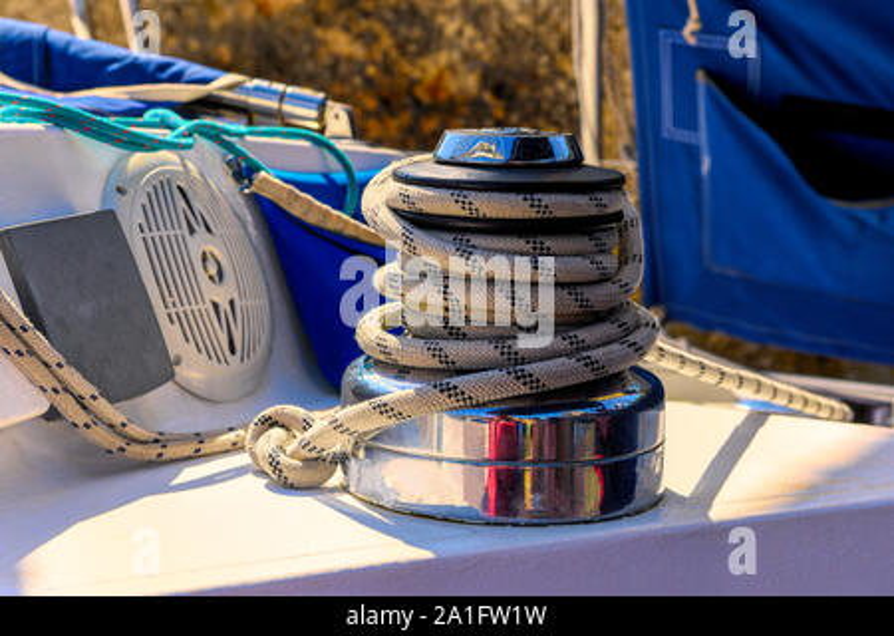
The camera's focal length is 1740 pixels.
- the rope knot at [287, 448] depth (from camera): 32 inches
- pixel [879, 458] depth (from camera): 33 inches
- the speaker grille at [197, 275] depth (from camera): 38 inches
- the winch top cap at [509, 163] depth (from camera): 30 inches
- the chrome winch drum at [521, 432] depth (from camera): 29 inches
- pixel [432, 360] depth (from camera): 30 inches
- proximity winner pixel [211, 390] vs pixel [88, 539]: pixel [88, 539]
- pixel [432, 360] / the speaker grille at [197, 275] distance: 10 inches
